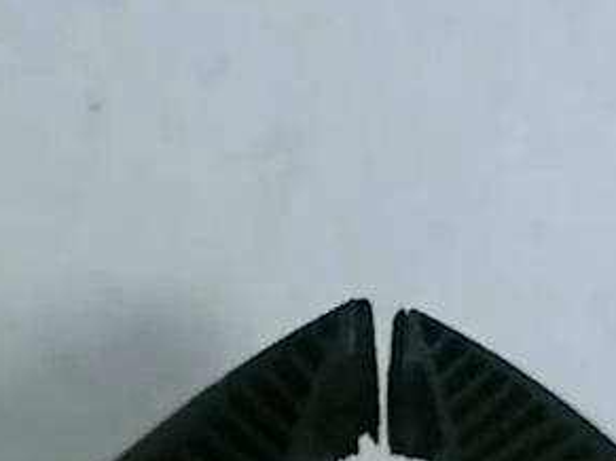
- How far off is the spot at (153, 138) from the spot at (66, 250)? (Unit: cm) Answer in JSON.
- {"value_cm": 2.4}
- what is distance between the spot at (526, 292) and the spot at (352, 256)
(Unit: cm) Answer in JSON.
- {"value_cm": 3.3}
- What's the camera's distance to the spot at (521, 113)? (Unit: cm) Answer in JSON.
- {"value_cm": 17.8}
- distance from camera to the spot at (352, 256)? (Unit: cm) Answer in JSON.
- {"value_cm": 17.2}
- Need depth of the spot at (66, 250) from the camera. (Unit: cm) Answer in JSON.
- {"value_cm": 16.8}
- Please determine how far apart the spot at (447, 41) and the spot at (566, 43) are. (Unit: cm) Answer in JSON.
- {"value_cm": 2.4}
